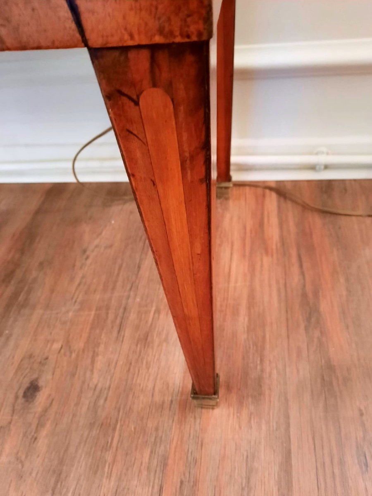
Tell me the distance from the viewpoint to the brass foot cap located at <206, 399>.
0.914 metres
Tell me the distance from the viewpoint to pixel <89, 81>.
1.212 metres
Tell me the distance from the viewpoint to pixel <109, 352>.
1.009 metres
Tell me the distance from the viewpoint to pixel <89, 313>.
1.078 metres
Tell me the distance from the viewpoint to the tapered wooden furniture leg located at <171, 175>.
0.558 metres
Tell me the distance from the viewpoint to pixel <8, 387>.
0.986 metres
Straight-line distance, the brass foot cap located at <206, 399> to the tapered wooden furniture leg located at <171, 175>?
0.476 metres
